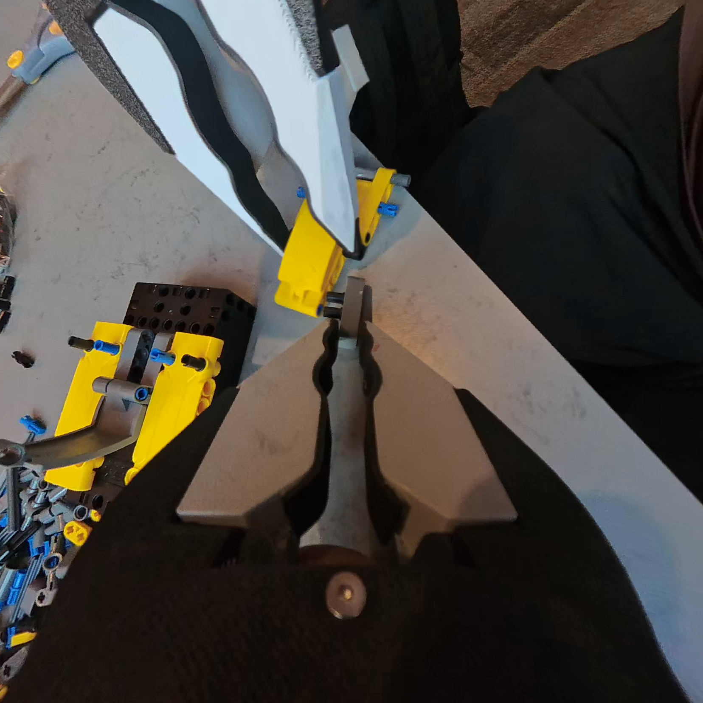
Input: Is pixel [493, 365] more remote from the camera than pixel [685, 476]?
a) No
b) Yes
Output: a
Input: Is pixel [36, 208] more remote from the camera than pixel [608, 613]?
a) Yes
b) No
Output: a
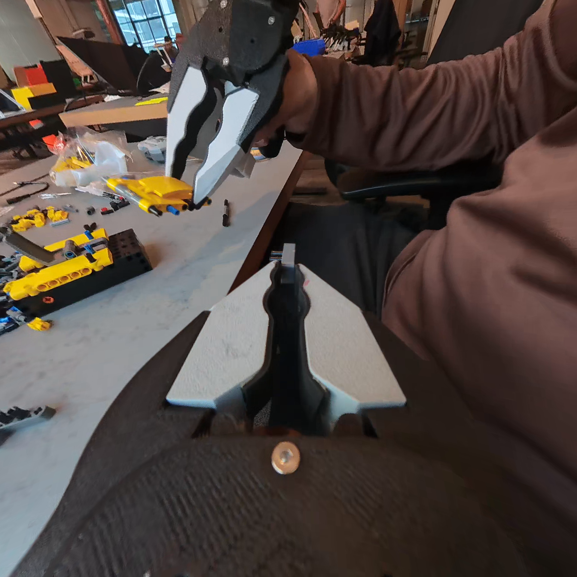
Input: Is pixel [275, 499] more remote from the camera than pixel [160, 302]?
a) Yes
b) No
Output: b
Input: Is pixel [549, 420] more remote from the camera than pixel [556, 185]?
a) Yes
b) No
Output: b
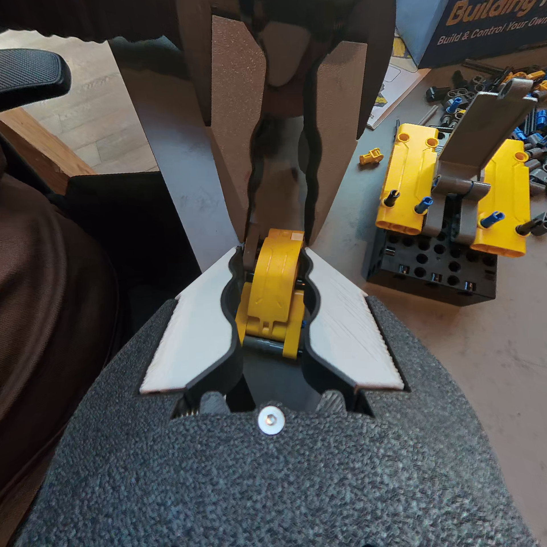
Input: Is pixel [395, 320] more remote from the camera than pixel [498, 69]?
a) Yes
b) No
Output: b
Input: Is pixel [282, 177] more remote from the camera than pixel [175, 374]?
a) No
b) Yes
Output: b
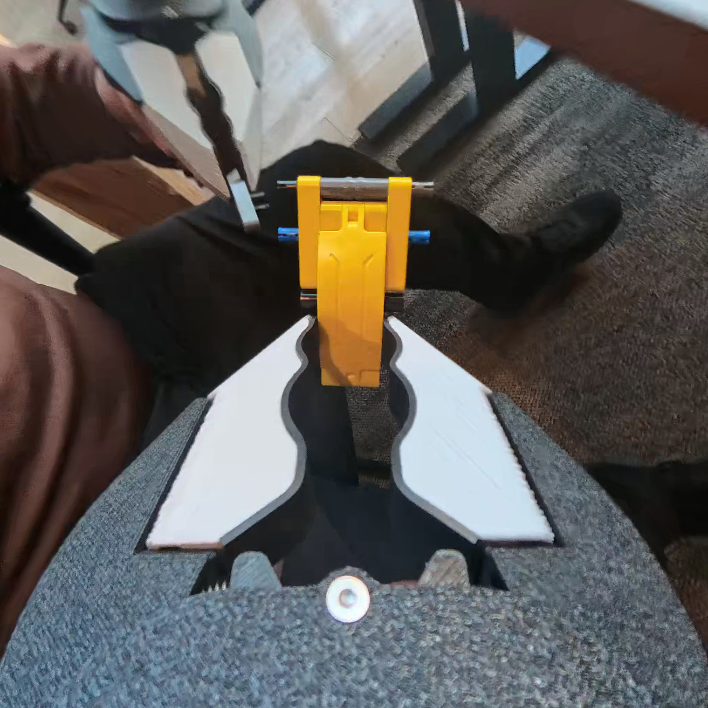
Input: Is pixel [621, 460] more remote from the camera than pixel [149, 493]?
a) Yes
b) No
Output: a
Input: Is pixel [441, 247] more remote from the camera than pixel [576, 610]?
a) No
b) Yes
Output: b
